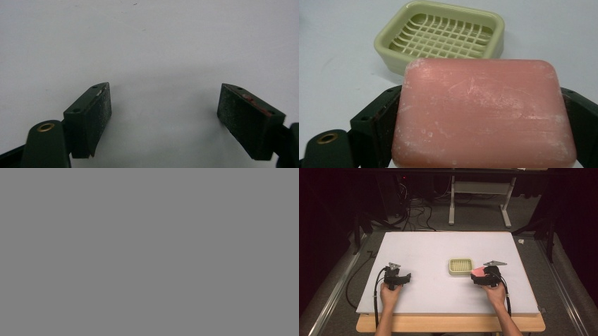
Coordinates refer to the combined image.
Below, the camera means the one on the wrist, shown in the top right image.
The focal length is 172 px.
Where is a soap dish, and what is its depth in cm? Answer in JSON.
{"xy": [440, 31], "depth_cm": 19.3}
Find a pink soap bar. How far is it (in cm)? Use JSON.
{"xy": [482, 112], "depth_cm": 7.0}
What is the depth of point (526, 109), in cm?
7.1
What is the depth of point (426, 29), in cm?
19.6
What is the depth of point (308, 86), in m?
0.20
